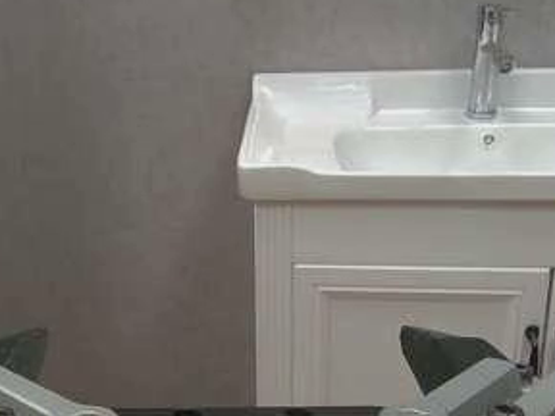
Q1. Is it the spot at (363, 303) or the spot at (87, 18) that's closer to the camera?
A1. Depth-wise, of the spot at (363, 303) and the spot at (87, 18), the nearer is the spot at (363, 303).

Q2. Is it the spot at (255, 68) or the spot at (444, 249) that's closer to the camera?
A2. Depth-wise, of the spot at (255, 68) and the spot at (444, 249), the nearer is the spot at (444, 249).

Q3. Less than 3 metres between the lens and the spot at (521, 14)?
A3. yes

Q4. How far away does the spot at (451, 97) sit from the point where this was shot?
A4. The spot at (451, 97) appears at a camera distance of 1.195 metres.

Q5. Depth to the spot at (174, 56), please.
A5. The range from the camera to the spot at (174, 56) is 1.204 metres.

